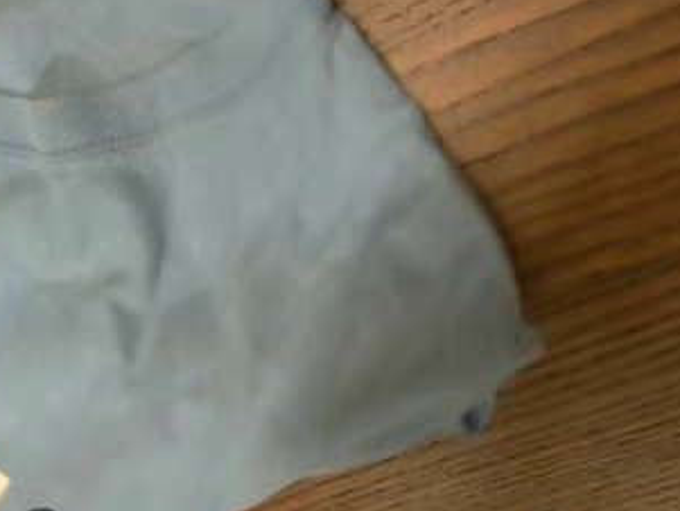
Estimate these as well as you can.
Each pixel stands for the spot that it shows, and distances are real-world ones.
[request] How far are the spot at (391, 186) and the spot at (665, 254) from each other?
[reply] ~0.072 m.
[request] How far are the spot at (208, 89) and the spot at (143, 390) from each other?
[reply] ~0.093 m.
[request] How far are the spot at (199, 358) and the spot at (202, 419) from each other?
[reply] ~0.021 m.
